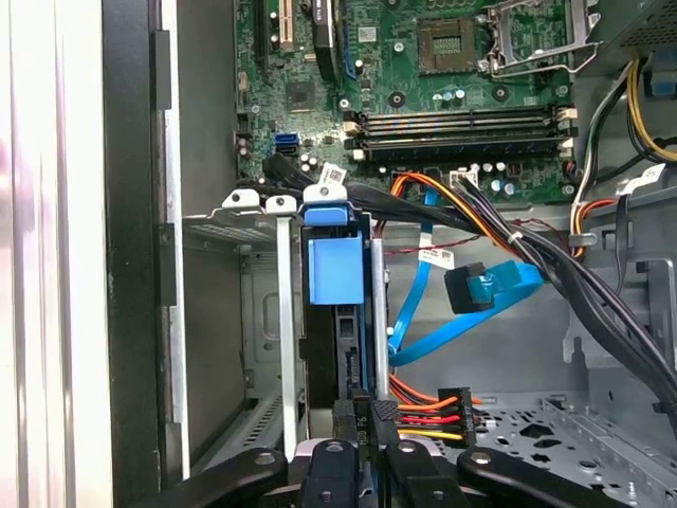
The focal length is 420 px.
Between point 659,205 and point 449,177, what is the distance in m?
0.12

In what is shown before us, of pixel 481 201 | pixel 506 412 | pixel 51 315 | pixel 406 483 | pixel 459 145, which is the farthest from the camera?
pixel 51 315

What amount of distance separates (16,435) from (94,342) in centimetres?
10.1

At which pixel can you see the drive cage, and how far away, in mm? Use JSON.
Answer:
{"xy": [284, 319], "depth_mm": 171}

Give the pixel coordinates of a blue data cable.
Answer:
(497, 291)

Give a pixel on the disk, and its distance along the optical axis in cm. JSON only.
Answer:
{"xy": [336, 270], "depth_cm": 16.6}

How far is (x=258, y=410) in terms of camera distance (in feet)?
0.89

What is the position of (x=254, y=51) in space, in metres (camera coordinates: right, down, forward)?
(-0.061, -0.155, 0.312)

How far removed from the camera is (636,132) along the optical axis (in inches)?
10.74

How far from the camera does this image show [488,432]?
269mm

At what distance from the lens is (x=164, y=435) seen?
0.16 metres

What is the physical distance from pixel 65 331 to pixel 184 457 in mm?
248

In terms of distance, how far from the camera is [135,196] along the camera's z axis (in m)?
0.16

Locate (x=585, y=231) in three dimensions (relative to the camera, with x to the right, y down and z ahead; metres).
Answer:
(0.164, -0.018, 0.274)

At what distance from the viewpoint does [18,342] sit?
0.34 meters

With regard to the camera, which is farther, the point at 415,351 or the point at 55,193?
the point at 55,193

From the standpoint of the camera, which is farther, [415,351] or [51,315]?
[51,315]

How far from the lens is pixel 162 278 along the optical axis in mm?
159

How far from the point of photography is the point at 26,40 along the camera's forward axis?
0.35 m

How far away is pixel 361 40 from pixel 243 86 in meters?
0.09
